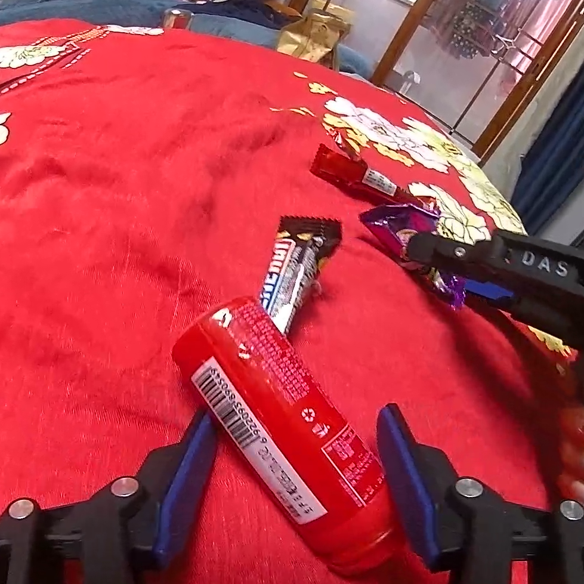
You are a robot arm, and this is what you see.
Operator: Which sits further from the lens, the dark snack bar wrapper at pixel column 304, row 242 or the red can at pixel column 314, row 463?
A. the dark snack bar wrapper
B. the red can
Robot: A.
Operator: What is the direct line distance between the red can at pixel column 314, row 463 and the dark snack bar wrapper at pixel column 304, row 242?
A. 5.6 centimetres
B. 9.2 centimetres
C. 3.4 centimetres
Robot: B.
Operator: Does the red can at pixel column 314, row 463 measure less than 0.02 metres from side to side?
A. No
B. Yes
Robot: A.
